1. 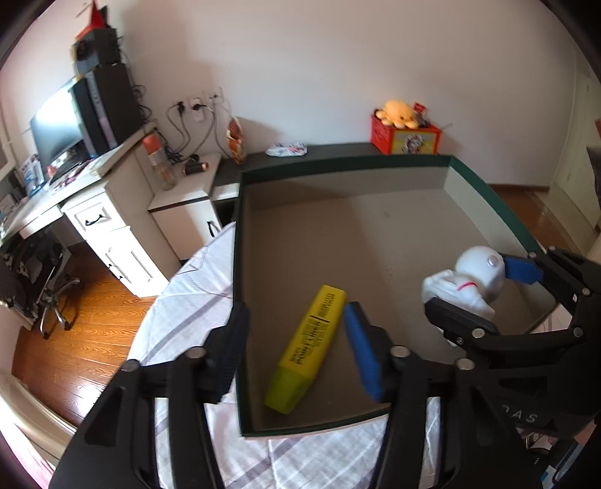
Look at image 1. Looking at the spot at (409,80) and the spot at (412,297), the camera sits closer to the spot at (412,297).
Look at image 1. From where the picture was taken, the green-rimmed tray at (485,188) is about 19.8 centimeters away.
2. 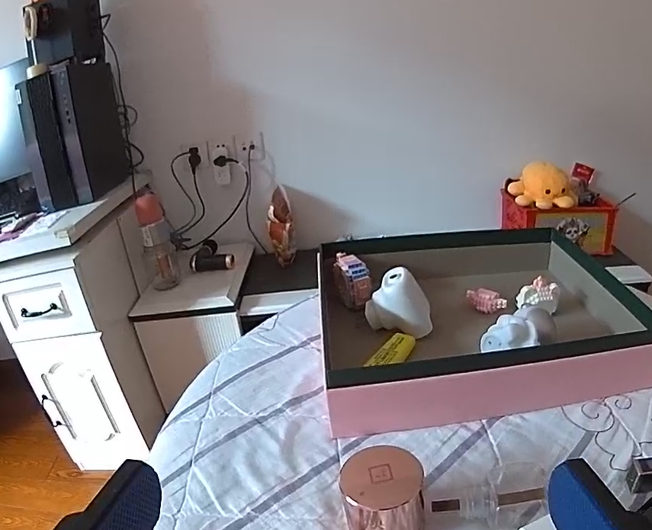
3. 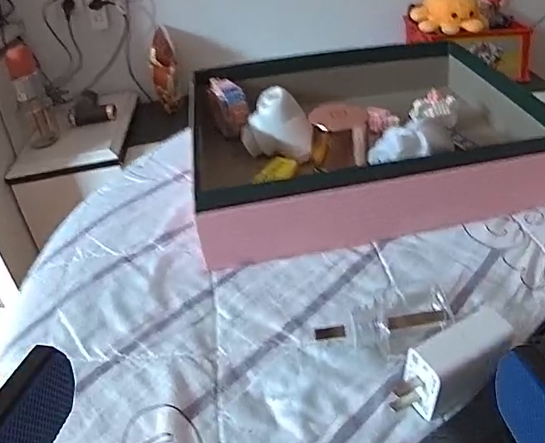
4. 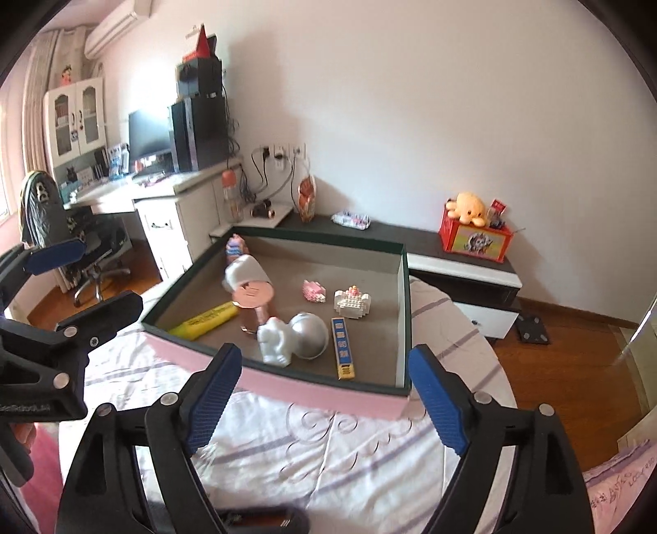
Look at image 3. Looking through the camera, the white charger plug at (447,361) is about 21.2 centimeters away.
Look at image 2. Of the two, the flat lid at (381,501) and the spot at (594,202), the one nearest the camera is the flat lid at (381,501).
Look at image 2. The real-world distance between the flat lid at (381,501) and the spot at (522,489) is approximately 10.9 centimeters.
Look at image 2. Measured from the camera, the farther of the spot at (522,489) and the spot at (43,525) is the spot at (43,525).
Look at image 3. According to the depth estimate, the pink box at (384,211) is 33.1 centimeters from the camera.
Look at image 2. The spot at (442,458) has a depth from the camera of 29.2 centimeters.
